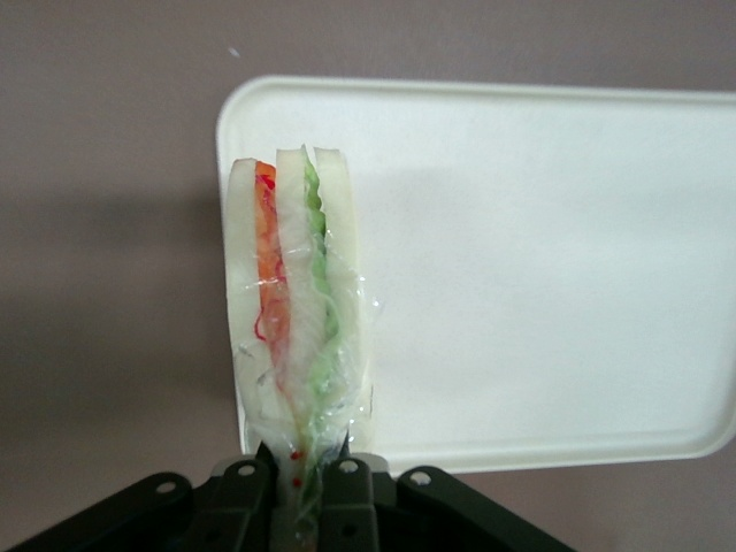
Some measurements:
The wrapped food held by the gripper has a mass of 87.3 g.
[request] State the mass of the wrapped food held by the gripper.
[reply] 87.3 g
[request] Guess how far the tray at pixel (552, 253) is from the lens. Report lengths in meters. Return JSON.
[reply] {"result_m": 0.310}
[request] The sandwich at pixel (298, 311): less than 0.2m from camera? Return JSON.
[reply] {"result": true}
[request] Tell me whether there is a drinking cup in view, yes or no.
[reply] No, there isn't.
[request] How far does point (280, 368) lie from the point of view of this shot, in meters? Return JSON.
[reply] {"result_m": 0.132}
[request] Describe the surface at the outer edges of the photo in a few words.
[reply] A plain grey-brown surface
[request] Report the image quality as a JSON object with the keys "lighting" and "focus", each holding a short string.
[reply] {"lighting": "dim, with soft shadows", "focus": "slightly soft"}
